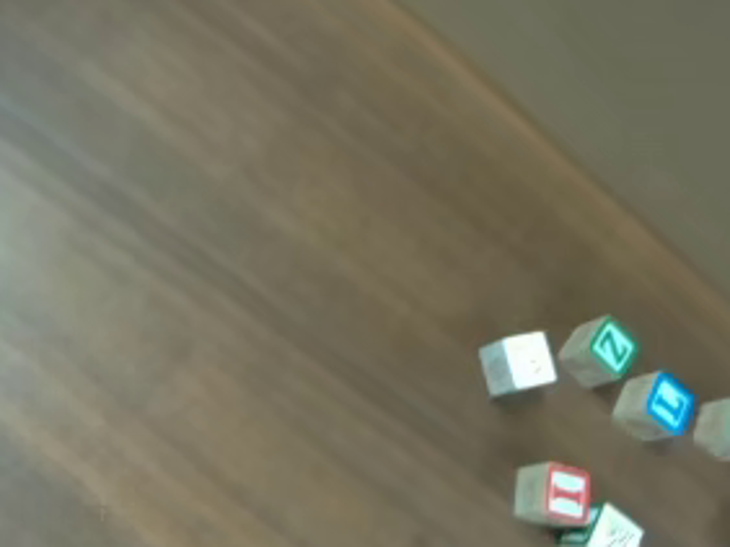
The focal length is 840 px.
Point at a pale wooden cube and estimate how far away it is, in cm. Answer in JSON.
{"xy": [516, 361], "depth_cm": 49.5}
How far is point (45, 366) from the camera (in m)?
0.43
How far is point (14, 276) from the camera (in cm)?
43.7
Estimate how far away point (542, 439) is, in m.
0.52
